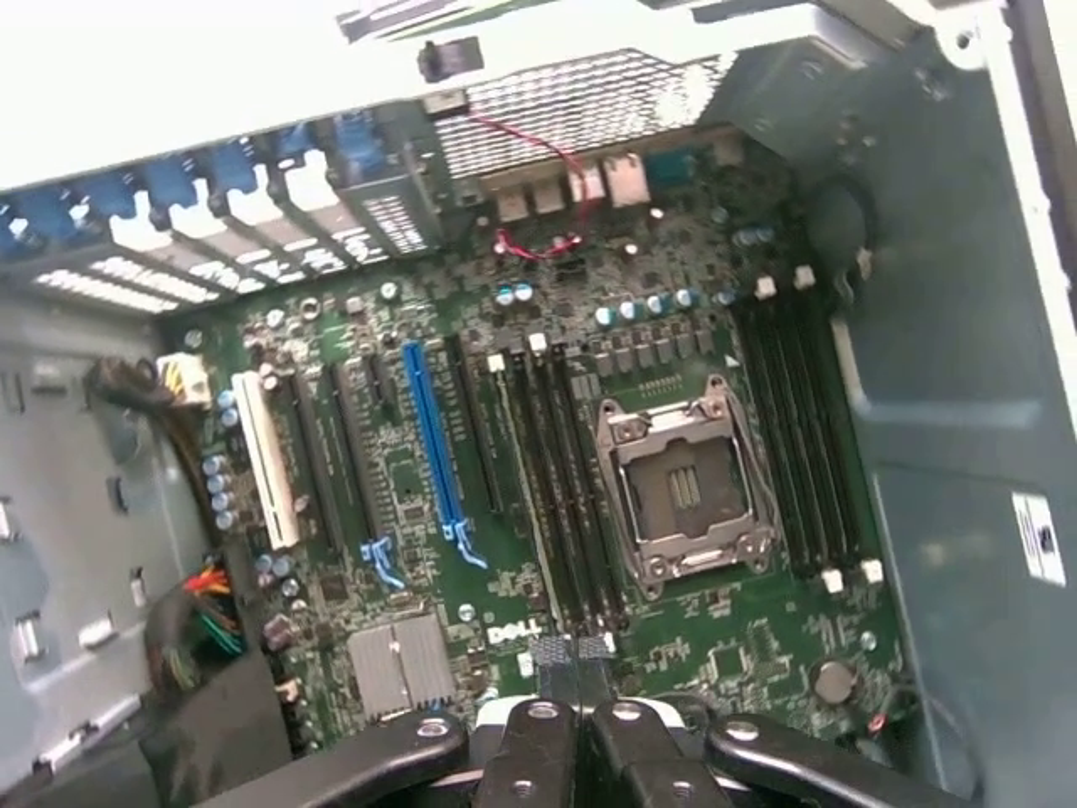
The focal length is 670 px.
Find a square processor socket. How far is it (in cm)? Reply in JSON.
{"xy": [694, 500], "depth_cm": 33.5}
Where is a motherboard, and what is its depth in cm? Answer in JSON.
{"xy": [483, 453], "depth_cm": 32.5}
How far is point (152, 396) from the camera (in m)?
0.279
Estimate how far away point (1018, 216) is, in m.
0.196
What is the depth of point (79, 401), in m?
0.262
